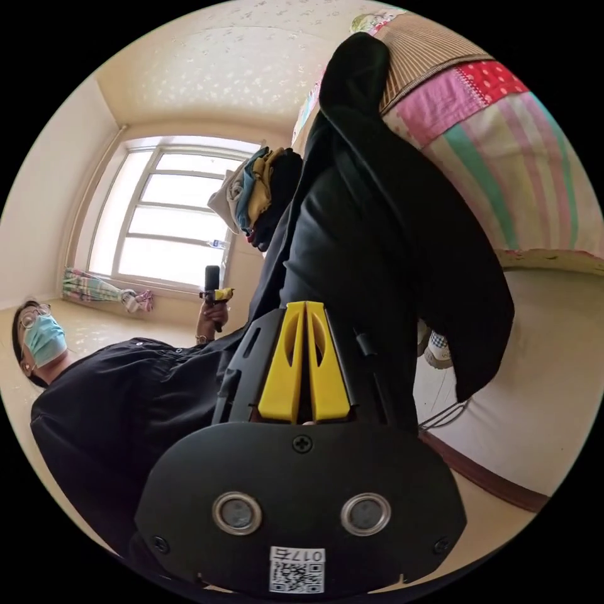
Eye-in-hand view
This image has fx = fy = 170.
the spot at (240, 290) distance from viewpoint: 161 cm
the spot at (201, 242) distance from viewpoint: 156 cm
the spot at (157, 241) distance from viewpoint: 143 cm
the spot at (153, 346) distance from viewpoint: 29 cm
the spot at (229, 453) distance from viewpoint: 4 cm
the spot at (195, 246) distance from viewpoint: 156 cm
